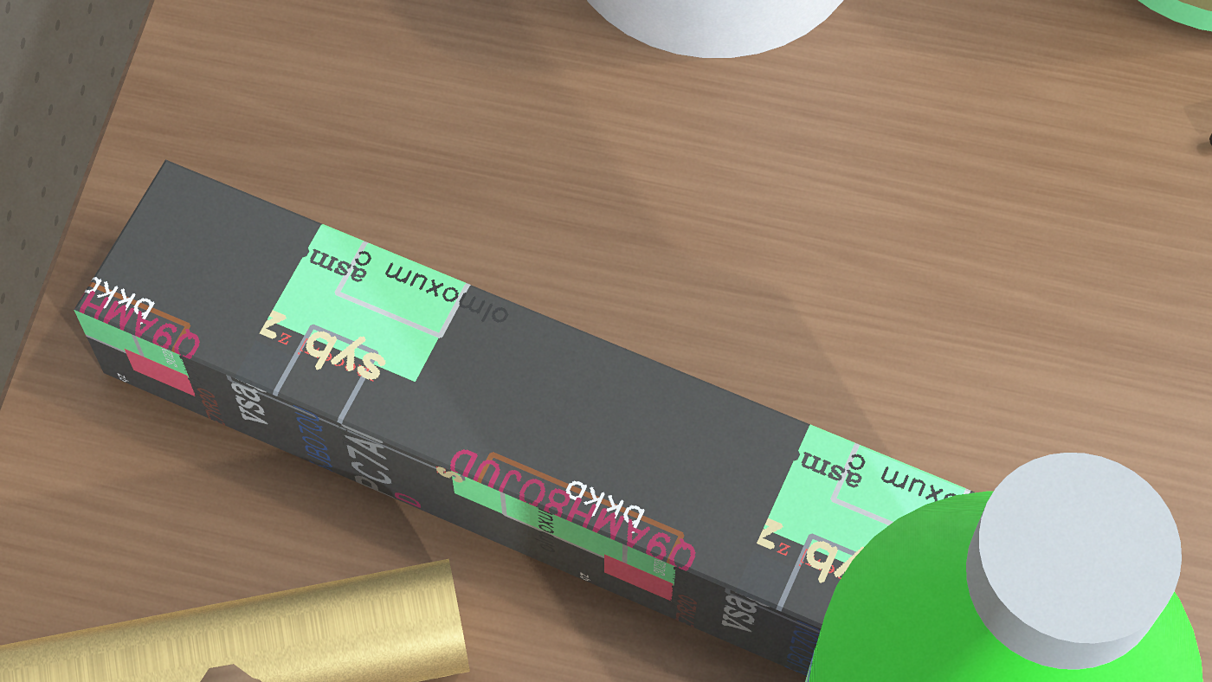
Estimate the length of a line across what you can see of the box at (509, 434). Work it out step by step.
True size: about 5.6 cm
Edge pixels: (470, 531), (557, 320)
Apparent size = sqrt((557 - 470)^2 + (531 - 320)^2) = 228 px
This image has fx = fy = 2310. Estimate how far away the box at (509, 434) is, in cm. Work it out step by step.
Depth = focal length * true size / apparent size = 2310 * 5.6 / 228 = 56.7 cm
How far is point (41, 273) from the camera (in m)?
0.91
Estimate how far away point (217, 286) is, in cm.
54.8
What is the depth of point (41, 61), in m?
0.86
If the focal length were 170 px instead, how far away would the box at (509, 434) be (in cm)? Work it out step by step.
Depth = focal length * true size / apparent size = 170 * 5.6 / 228 = 4.2 cm
